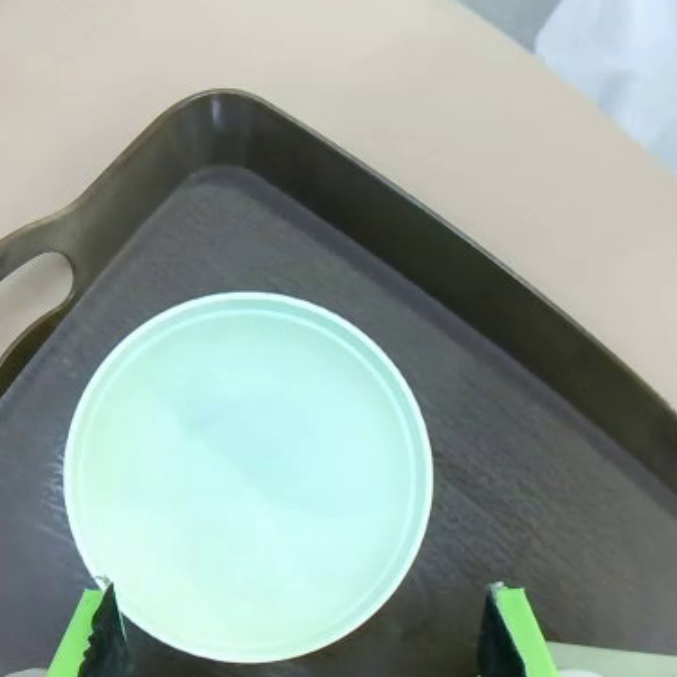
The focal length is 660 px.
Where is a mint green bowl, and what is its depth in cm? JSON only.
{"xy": [251, 463], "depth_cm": 21.9}
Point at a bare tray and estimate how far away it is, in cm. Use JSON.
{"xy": [576, 491], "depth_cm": 26.4}
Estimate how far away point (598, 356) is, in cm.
25.2
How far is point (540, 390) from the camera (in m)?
0.269
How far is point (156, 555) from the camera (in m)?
0.199
